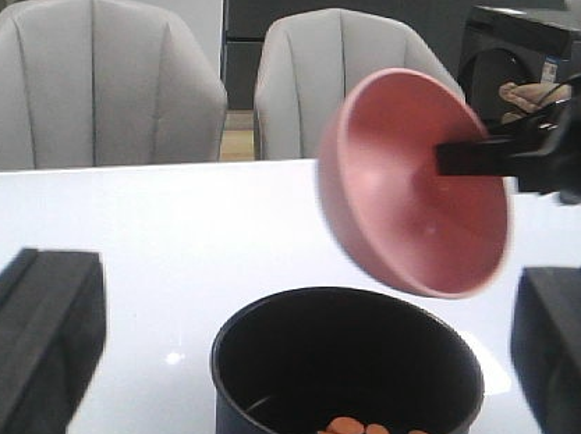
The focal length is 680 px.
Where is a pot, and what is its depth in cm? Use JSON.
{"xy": [307, 356], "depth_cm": 51.4}
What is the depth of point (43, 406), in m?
0.08
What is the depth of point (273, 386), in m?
0.51
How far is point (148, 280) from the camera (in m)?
0.67
